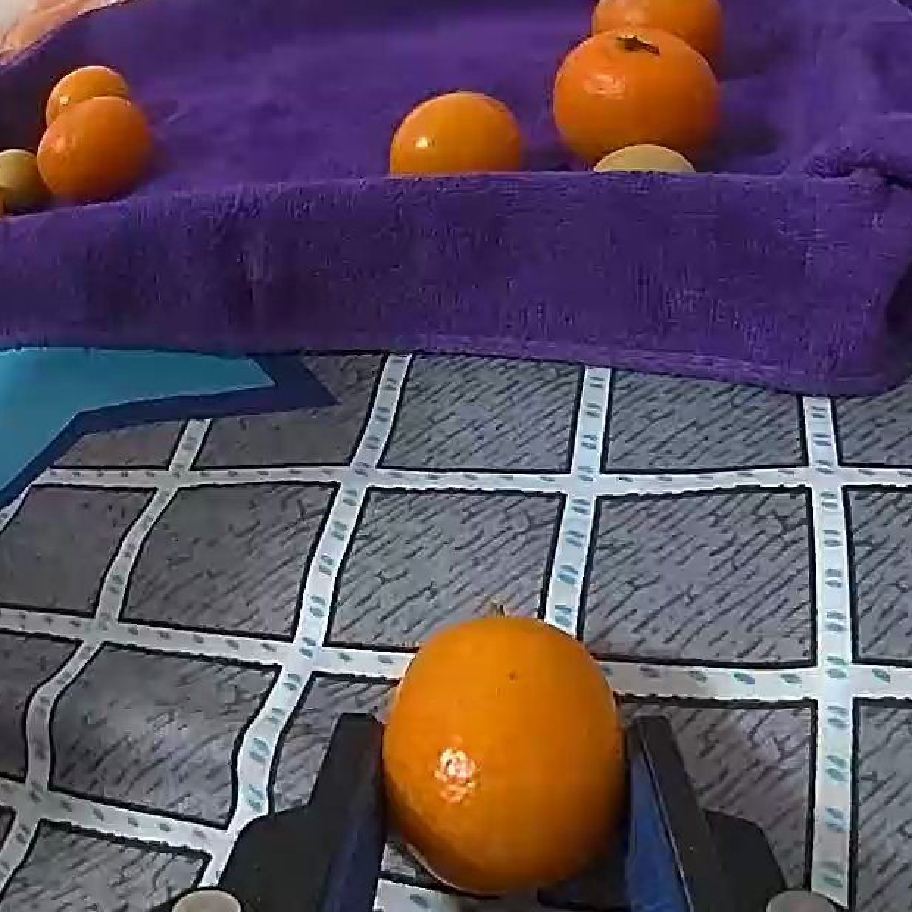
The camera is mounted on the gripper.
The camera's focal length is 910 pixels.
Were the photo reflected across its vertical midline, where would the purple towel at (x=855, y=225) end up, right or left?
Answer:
left
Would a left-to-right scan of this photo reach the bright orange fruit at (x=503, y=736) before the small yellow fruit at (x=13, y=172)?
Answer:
no
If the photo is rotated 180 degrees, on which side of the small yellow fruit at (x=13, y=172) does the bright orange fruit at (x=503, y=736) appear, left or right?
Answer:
left
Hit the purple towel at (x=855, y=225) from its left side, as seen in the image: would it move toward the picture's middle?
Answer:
no
